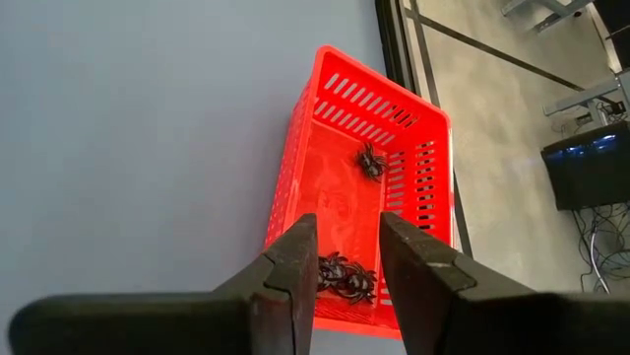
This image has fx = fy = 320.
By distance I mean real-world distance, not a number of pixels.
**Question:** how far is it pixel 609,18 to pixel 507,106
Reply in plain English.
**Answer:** Somewhere around 238 centimetres.

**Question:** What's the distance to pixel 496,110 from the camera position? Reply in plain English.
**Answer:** It's 203 centimetres away.

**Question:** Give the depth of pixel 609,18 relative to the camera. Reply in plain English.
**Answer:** 326 centimetres from the camera.

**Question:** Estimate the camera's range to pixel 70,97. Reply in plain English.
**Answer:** Approximately 17 centimetres.

